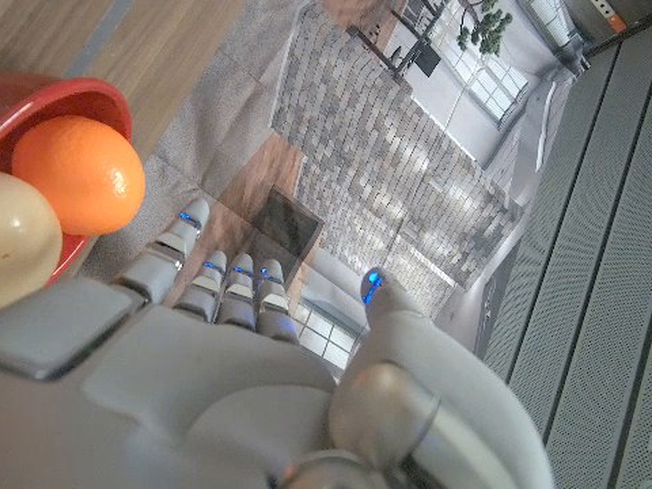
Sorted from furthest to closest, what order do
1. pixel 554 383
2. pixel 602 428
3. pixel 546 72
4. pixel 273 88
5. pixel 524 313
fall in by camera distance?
pixel 524 313 → pixel 554 383 → pixel 602 428 → pixel 546 72 → pixel 273 88

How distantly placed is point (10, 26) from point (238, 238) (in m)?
0.395

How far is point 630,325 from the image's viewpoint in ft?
3.974

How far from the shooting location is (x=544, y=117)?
0.934m

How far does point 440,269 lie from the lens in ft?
2.403

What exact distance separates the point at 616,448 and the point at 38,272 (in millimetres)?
1546

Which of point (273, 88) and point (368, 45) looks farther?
point (368, 45)

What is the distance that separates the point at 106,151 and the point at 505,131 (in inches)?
37.31

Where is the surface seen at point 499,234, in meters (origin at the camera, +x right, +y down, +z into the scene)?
(0.436, -0.023, 0.824)

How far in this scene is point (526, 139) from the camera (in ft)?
2.946

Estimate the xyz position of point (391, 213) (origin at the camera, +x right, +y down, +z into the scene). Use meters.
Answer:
(0.141, -0.061, 0.684)

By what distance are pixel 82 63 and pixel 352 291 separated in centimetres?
51.1

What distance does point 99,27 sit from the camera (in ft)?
0.713

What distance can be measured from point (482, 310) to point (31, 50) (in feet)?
2.847

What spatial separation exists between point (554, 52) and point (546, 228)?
37.47 inches

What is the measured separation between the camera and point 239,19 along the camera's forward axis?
549 millimetres

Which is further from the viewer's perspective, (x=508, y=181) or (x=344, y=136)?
(x=508, y=181)

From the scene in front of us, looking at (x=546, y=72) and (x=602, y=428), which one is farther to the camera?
(x=602, y=428)

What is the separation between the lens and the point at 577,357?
4.209ft

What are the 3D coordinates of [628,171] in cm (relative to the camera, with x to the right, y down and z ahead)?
(134.1, -29.8, 151.8)

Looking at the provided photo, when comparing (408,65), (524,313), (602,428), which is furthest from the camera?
(524,313)

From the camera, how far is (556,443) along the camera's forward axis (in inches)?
46.93

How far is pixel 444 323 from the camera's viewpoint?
0.726 metres
